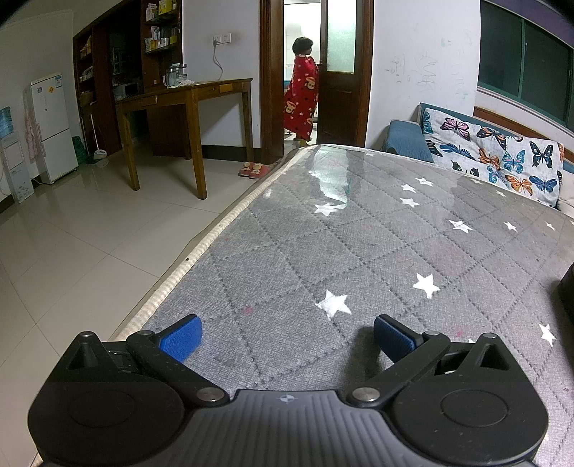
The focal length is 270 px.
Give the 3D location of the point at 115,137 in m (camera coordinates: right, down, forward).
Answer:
(-2.448, -1.648, 2.930)

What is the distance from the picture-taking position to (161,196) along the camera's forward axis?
1.770 metres

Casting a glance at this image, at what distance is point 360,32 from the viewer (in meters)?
1.391

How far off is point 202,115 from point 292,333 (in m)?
2.496

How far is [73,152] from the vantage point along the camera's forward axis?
7.711 feet

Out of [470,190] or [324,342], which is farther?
[470,190]

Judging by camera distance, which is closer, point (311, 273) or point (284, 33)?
point (311, 273)

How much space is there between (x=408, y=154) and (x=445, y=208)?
0.870 metres

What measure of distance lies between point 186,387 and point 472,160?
1.798 meters

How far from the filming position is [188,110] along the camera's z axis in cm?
133.5

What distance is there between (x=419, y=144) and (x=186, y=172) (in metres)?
1.822

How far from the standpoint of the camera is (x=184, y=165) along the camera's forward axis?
2253mm

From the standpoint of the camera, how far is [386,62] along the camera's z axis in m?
1.426

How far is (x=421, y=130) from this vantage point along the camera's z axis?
1.439m

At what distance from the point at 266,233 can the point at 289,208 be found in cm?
5.2

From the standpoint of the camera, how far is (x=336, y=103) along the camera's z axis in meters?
1.956

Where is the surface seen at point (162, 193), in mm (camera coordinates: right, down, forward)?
(-948, -459, 1822)

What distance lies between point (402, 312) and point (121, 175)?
2792mm

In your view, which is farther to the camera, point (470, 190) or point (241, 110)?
point (241, 110)

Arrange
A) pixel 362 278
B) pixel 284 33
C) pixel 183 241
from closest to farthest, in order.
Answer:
pixel 362 278, pixel 183 241, pixel 284 33

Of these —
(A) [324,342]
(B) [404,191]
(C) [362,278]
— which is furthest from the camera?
(B) [404,191]

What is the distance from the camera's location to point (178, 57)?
73.58 inches

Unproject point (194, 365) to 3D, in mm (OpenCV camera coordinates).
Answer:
(-54, 65, 139)
